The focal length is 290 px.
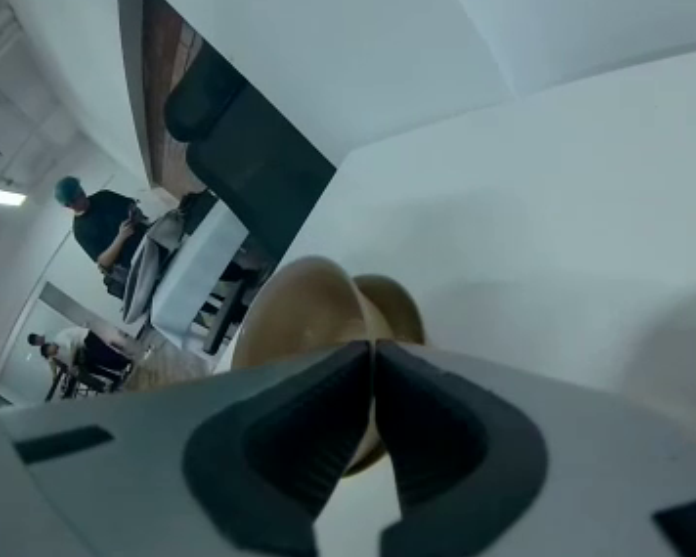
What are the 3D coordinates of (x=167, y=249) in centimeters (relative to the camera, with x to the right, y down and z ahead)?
(-96.8, -11.9, 147.0)

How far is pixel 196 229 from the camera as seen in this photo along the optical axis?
140.1 cm

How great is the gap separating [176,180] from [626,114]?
360.4 cm

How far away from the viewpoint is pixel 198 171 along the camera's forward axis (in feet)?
2.75

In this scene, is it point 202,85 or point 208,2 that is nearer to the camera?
point 208,2

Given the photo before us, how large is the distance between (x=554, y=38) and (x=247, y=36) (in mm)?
412

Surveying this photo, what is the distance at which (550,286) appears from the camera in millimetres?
148

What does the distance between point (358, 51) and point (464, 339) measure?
324 mm

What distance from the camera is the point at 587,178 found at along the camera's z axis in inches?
5.92

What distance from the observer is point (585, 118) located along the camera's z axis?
164mm

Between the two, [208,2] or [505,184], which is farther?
[208,2]

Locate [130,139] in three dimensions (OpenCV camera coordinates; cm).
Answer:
(-171.5, -96.5, 183.6)

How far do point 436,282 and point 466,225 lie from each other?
0.166 ft

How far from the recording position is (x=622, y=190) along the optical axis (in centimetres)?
13.0

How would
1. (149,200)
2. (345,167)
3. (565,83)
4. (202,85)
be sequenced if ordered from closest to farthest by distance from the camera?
(565,83) < (345,167) < (202,85) < (149,200)

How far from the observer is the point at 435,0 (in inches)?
7.13

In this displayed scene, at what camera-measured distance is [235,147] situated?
72.1 centimetres

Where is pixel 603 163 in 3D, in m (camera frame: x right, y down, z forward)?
(0.169, -0.067, 0.144)

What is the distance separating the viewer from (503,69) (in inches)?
8.38

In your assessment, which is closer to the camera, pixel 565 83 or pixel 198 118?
pixel 565 83

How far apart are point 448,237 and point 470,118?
0.16 metres

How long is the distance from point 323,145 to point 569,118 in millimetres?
435

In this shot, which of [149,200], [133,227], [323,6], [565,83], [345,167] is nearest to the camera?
[565,83]
